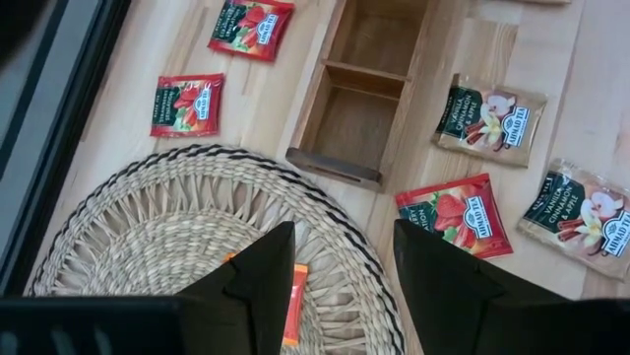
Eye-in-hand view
### How much distance separates the camera from the surface at (215, 219)?
29.4 cm

### Distance of the surface at (215, 219) relative to the surface at (473, 274)?
26.0 cm

### Work out how far the surface at (475, 109) is from the camera's viewpoint.
26.2 cm

### Which one is farther, camera-wise: the surface at (473, 274) or the surface at (113, 118)?
the surface at (113, 118)

### How far from the camera would you say the surface at (182, 314) is?
3.5 cm

